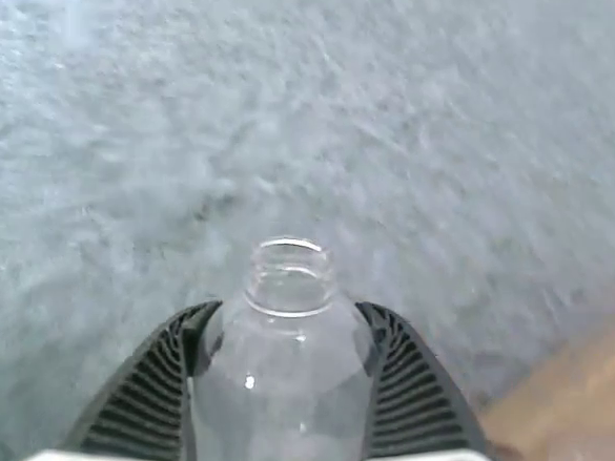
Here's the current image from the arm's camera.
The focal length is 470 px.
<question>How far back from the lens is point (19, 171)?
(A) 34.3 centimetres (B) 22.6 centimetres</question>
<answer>(B)</answer>
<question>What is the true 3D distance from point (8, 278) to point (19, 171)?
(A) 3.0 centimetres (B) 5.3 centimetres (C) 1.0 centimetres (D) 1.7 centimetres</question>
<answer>(B)</answer>
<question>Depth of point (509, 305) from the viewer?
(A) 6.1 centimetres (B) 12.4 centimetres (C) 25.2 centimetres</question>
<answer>(C)</answer>
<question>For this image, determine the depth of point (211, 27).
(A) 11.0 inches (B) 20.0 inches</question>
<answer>(A)</answer>
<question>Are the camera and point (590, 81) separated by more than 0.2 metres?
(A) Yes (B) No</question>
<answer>(A)</answer>
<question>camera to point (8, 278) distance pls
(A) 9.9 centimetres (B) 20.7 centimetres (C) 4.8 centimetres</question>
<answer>(B)</answer>
